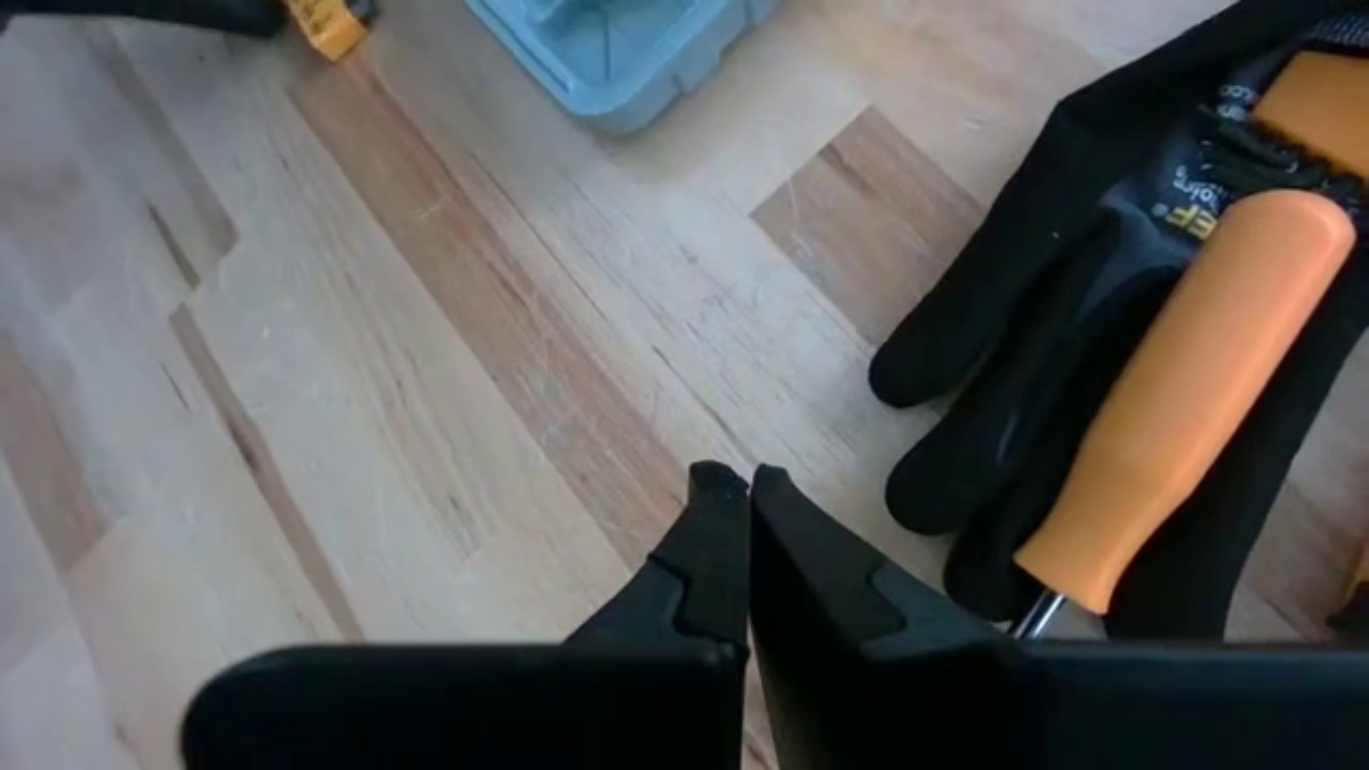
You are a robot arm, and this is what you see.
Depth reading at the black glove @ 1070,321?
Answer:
154 millimeters
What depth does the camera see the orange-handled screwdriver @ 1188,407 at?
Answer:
134 millimeters
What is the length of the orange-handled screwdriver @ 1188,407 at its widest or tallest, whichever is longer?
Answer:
90 millimeters
